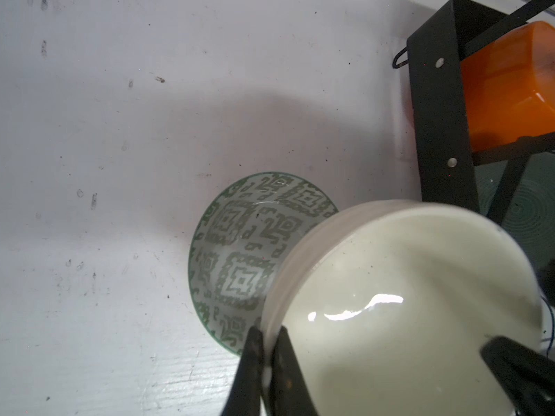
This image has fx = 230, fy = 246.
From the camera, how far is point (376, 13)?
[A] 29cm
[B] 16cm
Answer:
[A] 29cm
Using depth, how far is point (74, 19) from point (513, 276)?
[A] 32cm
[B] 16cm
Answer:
[A] 32cm
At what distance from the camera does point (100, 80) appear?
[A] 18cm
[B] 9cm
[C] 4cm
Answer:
[A] 18cm
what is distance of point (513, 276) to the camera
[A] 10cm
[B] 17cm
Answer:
[A] 10cm
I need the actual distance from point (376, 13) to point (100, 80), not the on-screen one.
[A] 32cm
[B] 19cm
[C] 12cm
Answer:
[A] 32cm
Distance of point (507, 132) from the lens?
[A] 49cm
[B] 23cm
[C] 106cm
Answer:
[B] 23cm
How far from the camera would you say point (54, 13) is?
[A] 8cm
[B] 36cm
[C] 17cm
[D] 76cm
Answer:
[C] 17cm
